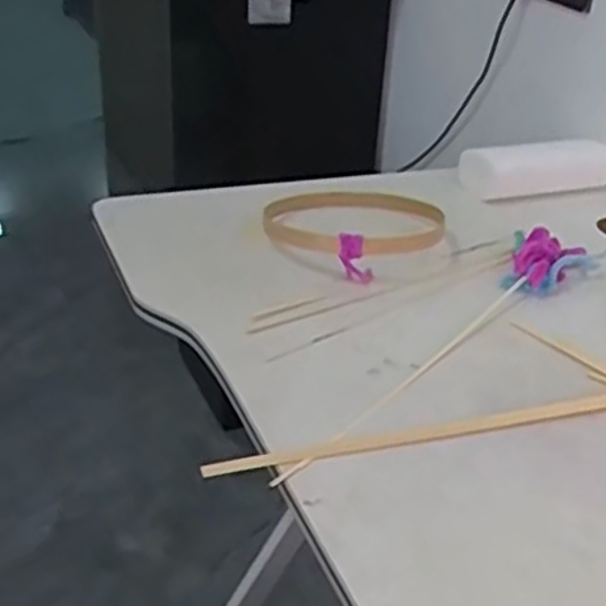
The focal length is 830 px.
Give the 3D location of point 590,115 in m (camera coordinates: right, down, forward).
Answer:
(0.390, -0.255, 1.091)

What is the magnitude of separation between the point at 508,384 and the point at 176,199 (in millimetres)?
407

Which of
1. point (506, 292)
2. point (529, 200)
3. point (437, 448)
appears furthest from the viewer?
point (529, 200)

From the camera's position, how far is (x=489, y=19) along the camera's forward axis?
1.231m

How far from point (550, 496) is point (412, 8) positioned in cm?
104.8

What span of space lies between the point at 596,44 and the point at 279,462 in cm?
76.2

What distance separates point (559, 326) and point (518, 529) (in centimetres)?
26.6

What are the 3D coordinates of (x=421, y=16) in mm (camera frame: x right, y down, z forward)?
(192, -463, 1333)

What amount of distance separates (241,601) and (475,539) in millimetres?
743

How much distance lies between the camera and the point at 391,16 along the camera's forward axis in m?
1.422

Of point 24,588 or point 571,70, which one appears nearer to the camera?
point 571,70

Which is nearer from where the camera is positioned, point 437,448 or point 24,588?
point 437,448

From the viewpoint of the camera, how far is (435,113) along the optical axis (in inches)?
55.45

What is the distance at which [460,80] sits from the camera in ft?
4.428

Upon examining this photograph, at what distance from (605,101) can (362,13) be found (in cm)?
51.7

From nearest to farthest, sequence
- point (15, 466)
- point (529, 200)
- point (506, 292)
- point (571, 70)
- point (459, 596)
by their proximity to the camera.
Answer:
point (459, 596) < point (506, 292) < point (529, 200) < point (571, 70) < point (15, 466)

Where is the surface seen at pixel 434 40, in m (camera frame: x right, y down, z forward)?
(0.211, -0.421, 1.317)

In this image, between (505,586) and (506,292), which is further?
(506,292)

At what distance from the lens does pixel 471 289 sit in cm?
74.8

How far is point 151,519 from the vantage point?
154.5 centimetres

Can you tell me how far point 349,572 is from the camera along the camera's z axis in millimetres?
453

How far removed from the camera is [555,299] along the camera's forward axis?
736mm

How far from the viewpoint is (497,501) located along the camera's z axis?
0.505 metres
